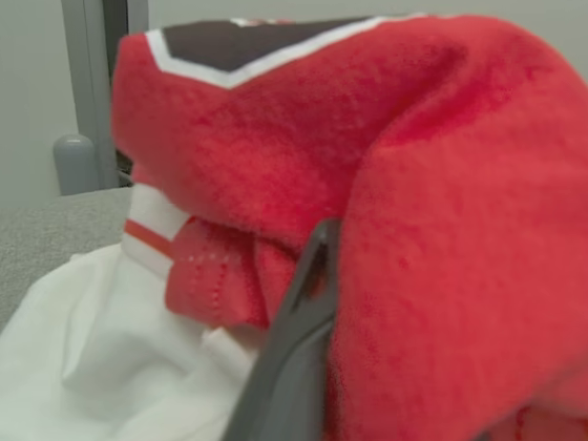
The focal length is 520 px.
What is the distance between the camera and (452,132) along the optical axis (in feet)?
0.268

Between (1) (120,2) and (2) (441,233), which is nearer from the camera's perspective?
(2) (441,233)

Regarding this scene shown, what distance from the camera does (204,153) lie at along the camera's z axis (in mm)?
95

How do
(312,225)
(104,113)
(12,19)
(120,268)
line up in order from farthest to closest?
(104,113), (12,19), (120,268), (312,225)

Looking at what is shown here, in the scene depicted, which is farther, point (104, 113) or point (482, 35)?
point (104, 113)

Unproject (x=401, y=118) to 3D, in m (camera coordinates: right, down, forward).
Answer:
(0.018, -0.017, 0.085)

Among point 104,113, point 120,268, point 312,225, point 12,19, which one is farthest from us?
point 104,113

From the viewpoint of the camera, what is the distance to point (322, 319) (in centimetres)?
7.5

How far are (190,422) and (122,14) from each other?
48.2cm

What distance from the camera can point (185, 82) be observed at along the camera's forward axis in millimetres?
93

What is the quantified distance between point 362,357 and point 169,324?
5.7 cm

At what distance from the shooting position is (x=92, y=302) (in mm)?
152

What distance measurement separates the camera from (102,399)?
0.127m

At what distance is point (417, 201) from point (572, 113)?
33mm

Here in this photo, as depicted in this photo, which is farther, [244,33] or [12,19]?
[12,19]

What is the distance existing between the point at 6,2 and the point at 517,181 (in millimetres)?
511

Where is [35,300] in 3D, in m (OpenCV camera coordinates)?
(-0.074, 0.023, 0.157)

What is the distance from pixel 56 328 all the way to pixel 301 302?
10.0cm

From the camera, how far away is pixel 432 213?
0.242ft

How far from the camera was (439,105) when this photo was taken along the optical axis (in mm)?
84

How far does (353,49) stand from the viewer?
3.41 inches

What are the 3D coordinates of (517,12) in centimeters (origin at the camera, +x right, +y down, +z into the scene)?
(27.4, -25.9, 60.1)

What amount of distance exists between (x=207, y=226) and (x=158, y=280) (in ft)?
0.066
